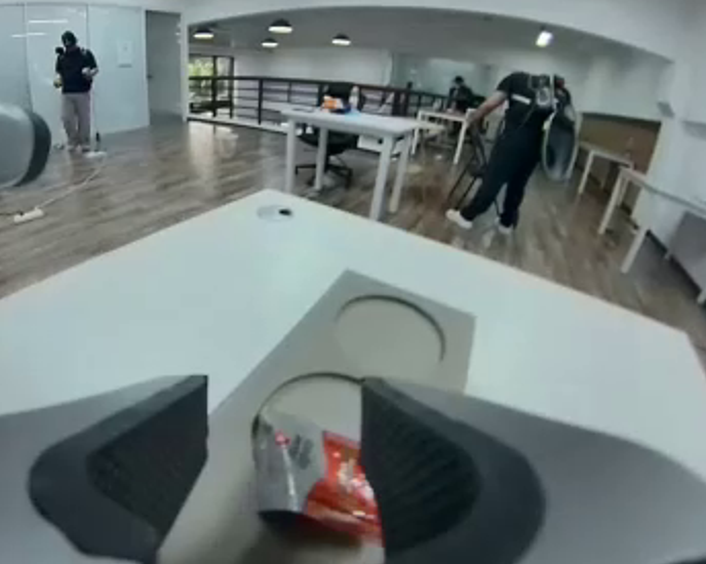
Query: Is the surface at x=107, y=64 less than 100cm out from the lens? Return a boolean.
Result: False
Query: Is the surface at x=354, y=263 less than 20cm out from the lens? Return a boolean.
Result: False
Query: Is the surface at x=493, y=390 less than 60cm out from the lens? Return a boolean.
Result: True
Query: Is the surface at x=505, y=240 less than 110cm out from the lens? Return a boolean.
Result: False
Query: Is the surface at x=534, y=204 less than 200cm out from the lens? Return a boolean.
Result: False
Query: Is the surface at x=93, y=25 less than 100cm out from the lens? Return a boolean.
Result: False
